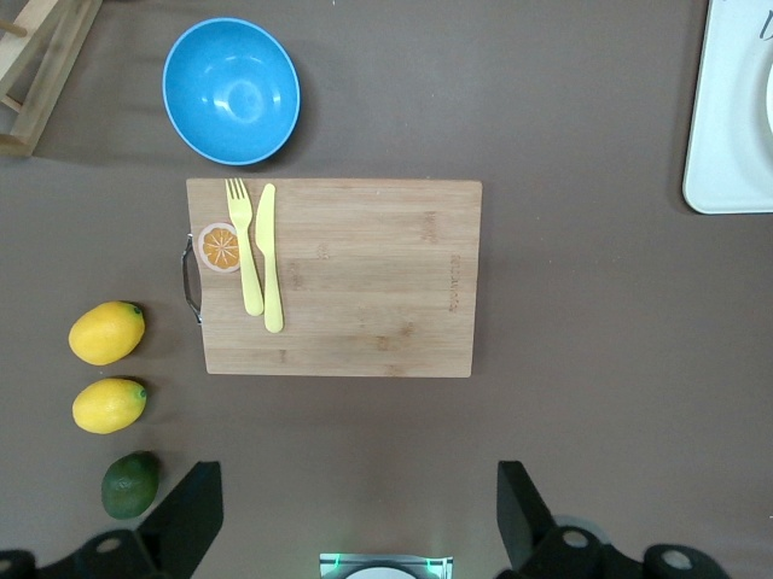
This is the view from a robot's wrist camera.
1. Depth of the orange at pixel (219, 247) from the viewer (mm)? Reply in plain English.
The orange at pixel (219, 247) is at a depth of 532 millimetres.
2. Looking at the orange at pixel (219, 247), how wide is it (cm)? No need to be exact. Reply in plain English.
For the orange at pixel (219, 247), the width is 5 centimetres.
